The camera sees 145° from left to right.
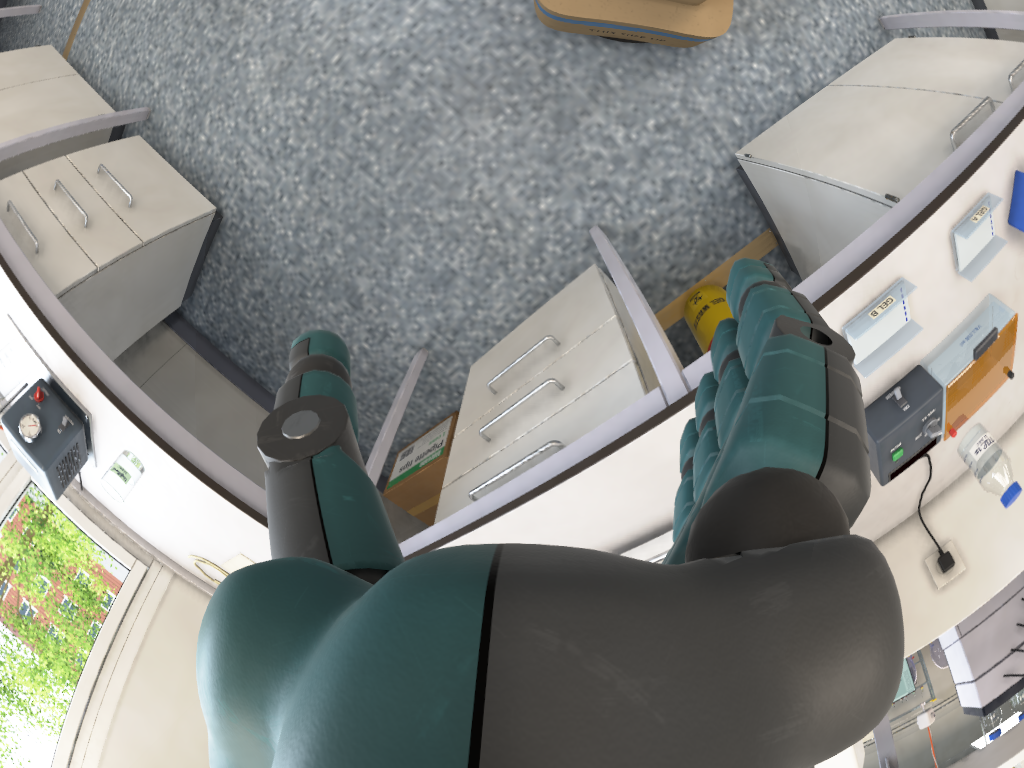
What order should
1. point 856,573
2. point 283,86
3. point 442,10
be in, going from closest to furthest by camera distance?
point 856,573
point 442,10
point 283,86

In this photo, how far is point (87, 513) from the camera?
0.729 meters

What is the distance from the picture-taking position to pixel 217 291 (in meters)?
1.329

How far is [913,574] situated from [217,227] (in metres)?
2.340

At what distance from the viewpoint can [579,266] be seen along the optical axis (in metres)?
1.243

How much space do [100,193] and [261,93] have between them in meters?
0.614

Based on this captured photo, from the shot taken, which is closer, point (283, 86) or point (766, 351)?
point (766, 351)

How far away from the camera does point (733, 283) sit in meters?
0.139

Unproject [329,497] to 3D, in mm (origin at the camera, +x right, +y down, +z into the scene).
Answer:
(-45, 28, 90)

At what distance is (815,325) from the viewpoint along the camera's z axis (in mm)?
88

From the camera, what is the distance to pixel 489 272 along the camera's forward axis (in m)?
1.272

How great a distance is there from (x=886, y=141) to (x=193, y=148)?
202.8 centimetres

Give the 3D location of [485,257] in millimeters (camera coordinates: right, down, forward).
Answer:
(-84, -403, 1242)

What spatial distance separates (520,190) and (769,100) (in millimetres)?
868

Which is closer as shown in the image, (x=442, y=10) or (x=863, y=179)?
(x=863, y=179)

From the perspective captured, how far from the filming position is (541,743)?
0.019 metres

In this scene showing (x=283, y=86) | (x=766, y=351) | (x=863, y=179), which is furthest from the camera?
(x=283, y=86)

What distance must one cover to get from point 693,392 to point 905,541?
79.4cm

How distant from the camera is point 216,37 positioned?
0.741 meters

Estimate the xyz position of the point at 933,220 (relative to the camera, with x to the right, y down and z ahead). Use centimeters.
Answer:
(48.7, -18.9, 25.3)

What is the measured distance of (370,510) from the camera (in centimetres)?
9.5

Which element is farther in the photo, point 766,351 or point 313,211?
point 313,211

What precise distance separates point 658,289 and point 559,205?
43.4cm
